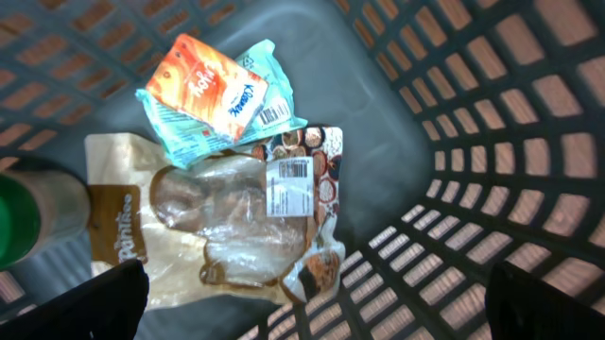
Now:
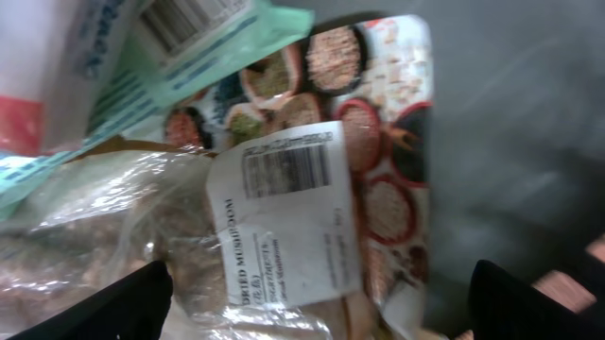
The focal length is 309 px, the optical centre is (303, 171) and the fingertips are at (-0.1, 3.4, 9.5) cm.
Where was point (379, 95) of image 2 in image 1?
[326, 150]
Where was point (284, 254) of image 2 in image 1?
[288, 197]
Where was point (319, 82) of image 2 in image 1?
[307, 143]
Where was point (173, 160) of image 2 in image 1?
[253, 160]
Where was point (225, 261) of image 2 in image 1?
[267, 198]
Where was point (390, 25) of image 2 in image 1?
[331, 129]
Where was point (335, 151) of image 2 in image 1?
[309, 166]
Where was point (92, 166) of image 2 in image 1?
[221, 159]
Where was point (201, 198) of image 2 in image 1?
[260, 175]
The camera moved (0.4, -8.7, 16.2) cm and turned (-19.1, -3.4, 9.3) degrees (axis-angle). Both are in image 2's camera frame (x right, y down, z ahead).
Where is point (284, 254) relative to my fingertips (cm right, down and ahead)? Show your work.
Match in image 1: (288, 197)
Lens distortion: small
Corrected for the turn = (288, 197) rotated by (19.1, 3.4, -9.3) degrees = (302, 93)
Parallax in y = 93 - 254 = -161 px
Pixels from centre = 93 - 171 = -78 px
Depth = (focal length × move down - pixels from centre × move ahead) / parallax = (309 × (-8.7) - (-78) × 16.2) / (-161) = (-2688.3 - (-1263.6)) / (-161) = -1424.7 / (-161) = 8.8 cm
Right of the camera = (x - centre x) × depth / focal length = (284 - 303) × 8.8 / 309 = -0.5 cm
Down from the camera = (y - centre y) × depth / focal length = (254 - 171) × 8.8 / 309 = 2.4 cm
From the fingertips = (right, down, depth) - fingertips = (-0.5, 2.4, 8.8) - (-0.1, 3.4, 9.5) = (-0.4, -1.0, -0.7) cm
Would closing now pinch that exact spot? maybe
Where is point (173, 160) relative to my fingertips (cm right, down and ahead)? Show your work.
Match in image 1: (253, 160)
Lens distortion: small
Corrected for the turn = (253, 160) rotated by (19.1, 3.4, -9.3) degrees = (259, 60)
Parallax in y = 60 - 160 = -100 px
Pixels from centre = 60 - 171 = -111 px
Depth = (focal length × move down - pixels from centre × move ahead) / parallax = (309 × (-8.7) - (-111) × 16.2) / (-100) = (-2688.3 - (-1798.2)) / (-100) = -890.1 / (-100) = 8.9 cm
Right of the camera = (x - centre x) × depth / focal length = (173 - 303) × 8.9 / 309 = -3.7 cm
Down from the camera = (y - centre y) × depth / focal length = (160 - 171) × 8.9 / 309 = -0.3 cm
From the fingertips = (right, down, depth) - fingertips = (-3.7, -0.3, 8.9) - (-0.1, 3.4, 9.5) = (-3.6, -3.7, -0.6) cm
Would closing now pinch that exact spot? no
